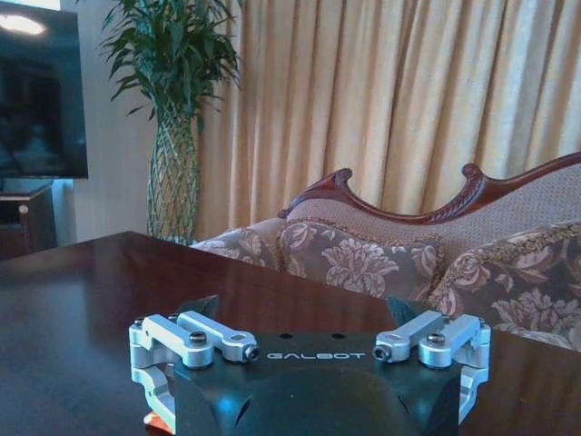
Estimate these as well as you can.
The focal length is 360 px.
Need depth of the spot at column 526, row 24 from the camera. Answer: 5.7 ft
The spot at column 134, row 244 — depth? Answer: 2.4 ft
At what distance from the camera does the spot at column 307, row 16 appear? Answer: 7.4 ft
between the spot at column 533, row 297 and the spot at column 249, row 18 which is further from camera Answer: the spot at column 249, row 18
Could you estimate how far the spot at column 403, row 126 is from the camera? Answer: 7.0 ft
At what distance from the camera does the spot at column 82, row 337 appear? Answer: 1.4 ft
